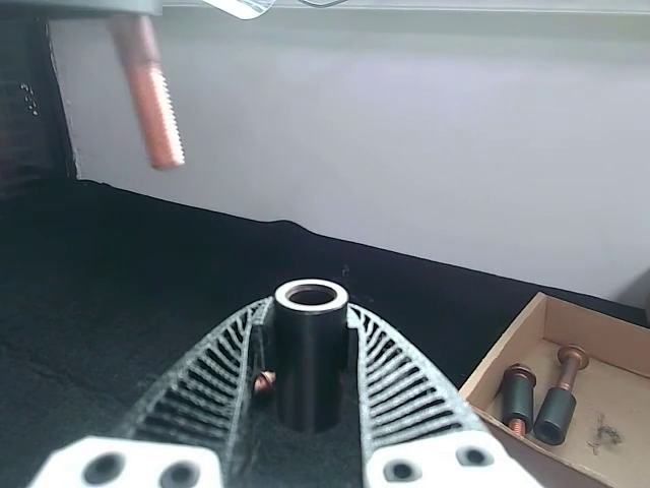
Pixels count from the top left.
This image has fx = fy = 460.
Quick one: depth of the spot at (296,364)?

About 0.119 m.

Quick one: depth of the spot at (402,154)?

About 0.509 m.

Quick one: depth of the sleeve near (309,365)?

About 0.118 m.

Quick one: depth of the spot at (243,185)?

About 0.628 m.

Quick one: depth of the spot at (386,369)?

About 0.101 m.

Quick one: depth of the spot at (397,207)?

About 0.533 m.

